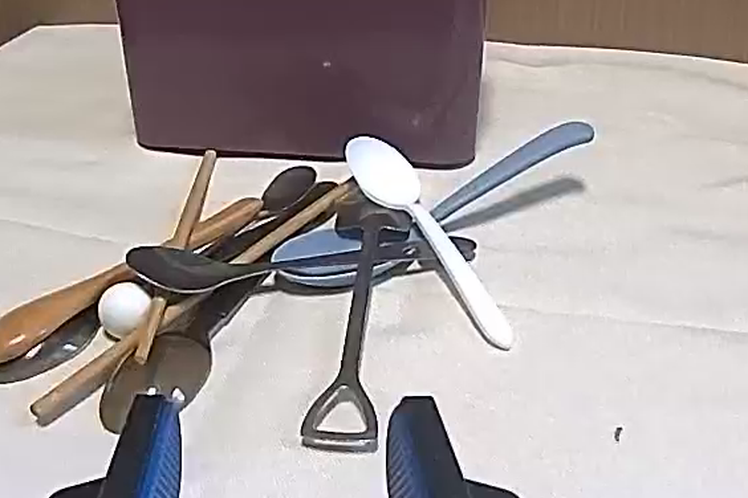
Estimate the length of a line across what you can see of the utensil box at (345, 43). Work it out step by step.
Real span: about 17.7 cm
Endpoints: (120, 35), (482, 49)
Apparent span = sqrt((482 - 120)^2 + (49 - 35)^2) = 362 px
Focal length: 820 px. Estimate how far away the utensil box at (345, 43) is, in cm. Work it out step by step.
Distance = focal length * real span / apparent span = 820 * 17.7 / 362 = 40.1 cm
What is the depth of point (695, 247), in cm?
31.7
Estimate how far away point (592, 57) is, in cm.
50.8
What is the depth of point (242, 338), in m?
0.296
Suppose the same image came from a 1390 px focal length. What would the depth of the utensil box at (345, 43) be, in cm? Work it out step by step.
Distance = focal length * real span / apparent span = 1390 * 17.7 / 362 = 68.0 cm
